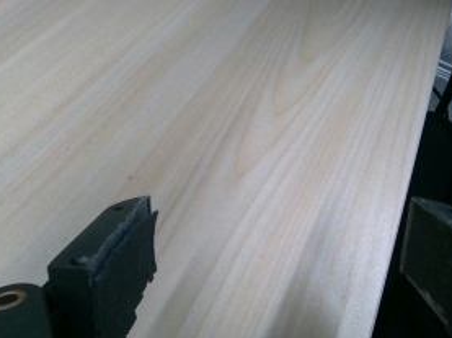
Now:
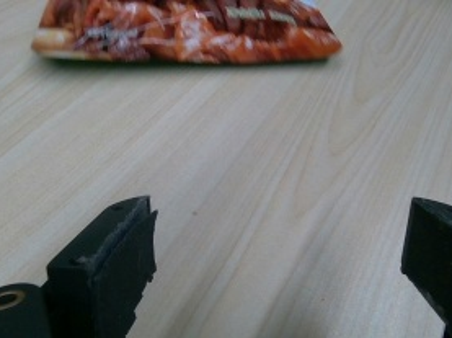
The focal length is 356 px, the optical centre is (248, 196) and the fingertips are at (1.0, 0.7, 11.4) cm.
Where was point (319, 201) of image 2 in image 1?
[260, 161]
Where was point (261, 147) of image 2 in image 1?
[202, 109]
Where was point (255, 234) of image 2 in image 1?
[194, 196]
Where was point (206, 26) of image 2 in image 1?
out of view
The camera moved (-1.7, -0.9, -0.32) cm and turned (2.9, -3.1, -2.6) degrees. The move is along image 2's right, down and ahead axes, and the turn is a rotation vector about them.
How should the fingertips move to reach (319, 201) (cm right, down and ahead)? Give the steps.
Same point in image 1: (260, 161)
Lens distortion: small
With the camera's turn undone = (260, 161) rotated by (-2.9, 3.1, 2.6) degrees = (280, 180)
Parallax in x = 280 − 319 = -39 px
Pixels from centre = 280 − 248 = 32 px
Depth = (focal length × move right − pixels from centre × move ahead) / parallax = (356 × (-1.7) − 32 × (-0.32)) / (-39) = (-605.2 − (-10.24)) / (-39) = -594.96 / (-39) = 15.3 cm
Right of the camera = (x − centre x) × depth / focal length = (319 − 248) × 15.3 / 356 = 3.1 cm
Down from the camera = (y − centre y) × depth / focal length = (201 − 196) × 15.3 / 356 = 0.2 cm
From the fingertips = (right, down, depth) − fingertips = (3.1, 0.2, 15.3) − (1.0, 0.7, 11.4) = (2.1, -0.5, 3.9) cm
If I closed now, would that point be between the fingertips? no
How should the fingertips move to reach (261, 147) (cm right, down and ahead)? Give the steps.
Same point in image 1: (202, 109)
Lens distortion: small
With the camera's turn undone = (202, 109) rotated by (-2.9, 3.1, 2.6) degrees = (225, 127)
Parallax in x = 225 − 261 = -36 px
Pixels from centre = 225 − 248 = -23 px
Depth = (focal length × move right − pixels from centre × move ahead) / parallax = (356 × (-1.7) − (-23) × (-0.32)) / (-36) = (-605.2 − 7.36) / (-36) = -612.56 / (-36) = 17.0 cm
Right of the camera = (x − centre x) × depth / focal length = (261 − 248) × 17.0 / 356 = 0.6 cm
Down from the camera = (y − centre y) × depth / focal length = (147 − 196) × 17.0 / 356 = -2.3 cm
From the fingertips = (right, down, depth) − fingertips = (0.6, -2.3, 17.0) − (1.0, 0.7, 11.4) = (-0.4, -3.0, 5.6) cm
If I closed now, would that point be between the fingertips? no
